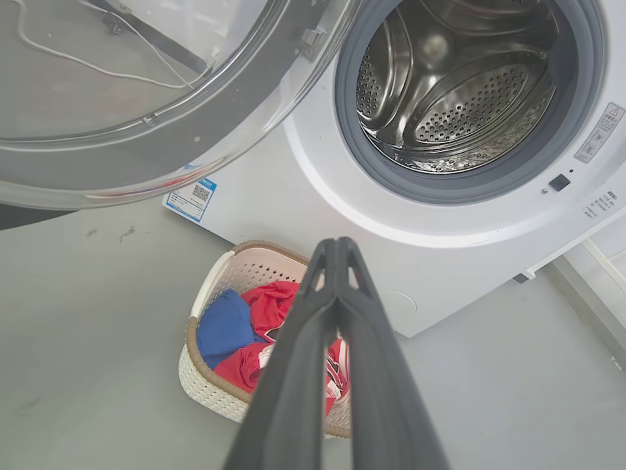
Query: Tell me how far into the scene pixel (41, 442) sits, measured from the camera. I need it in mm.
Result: 394 mm
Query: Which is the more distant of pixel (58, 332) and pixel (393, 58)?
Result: pixel (393, 58)
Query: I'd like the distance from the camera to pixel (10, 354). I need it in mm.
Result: 430 mm
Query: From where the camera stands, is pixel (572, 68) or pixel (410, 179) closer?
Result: pixel (572, 68)
